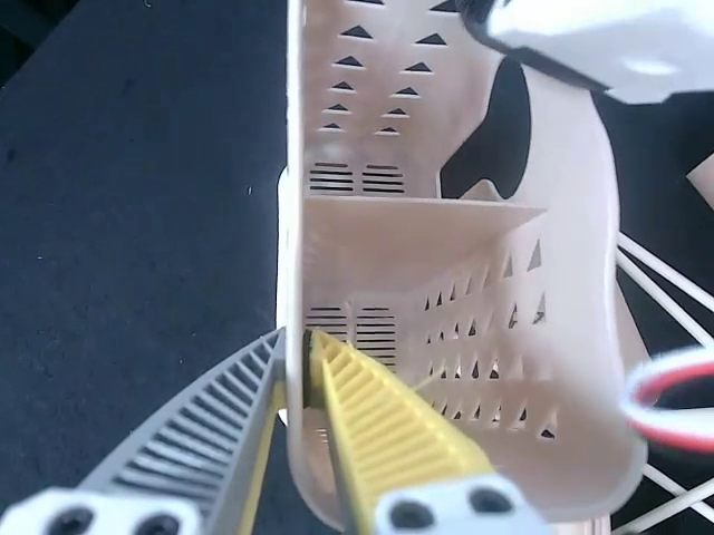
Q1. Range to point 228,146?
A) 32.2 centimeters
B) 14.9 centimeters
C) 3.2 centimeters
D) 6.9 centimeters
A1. A) 32.2 centimeters

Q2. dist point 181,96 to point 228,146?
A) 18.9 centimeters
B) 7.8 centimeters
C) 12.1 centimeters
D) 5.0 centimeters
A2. D) 5.0 centimeters

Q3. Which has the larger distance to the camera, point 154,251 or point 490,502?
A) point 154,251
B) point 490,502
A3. A) point 154,251

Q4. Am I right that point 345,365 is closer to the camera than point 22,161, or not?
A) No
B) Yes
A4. B) Yes

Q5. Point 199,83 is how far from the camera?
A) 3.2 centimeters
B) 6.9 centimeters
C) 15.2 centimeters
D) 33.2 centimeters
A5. D) 33.2 centimeters

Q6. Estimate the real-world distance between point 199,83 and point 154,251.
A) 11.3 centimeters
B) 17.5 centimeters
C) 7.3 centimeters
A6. A) 11.3 centimeters

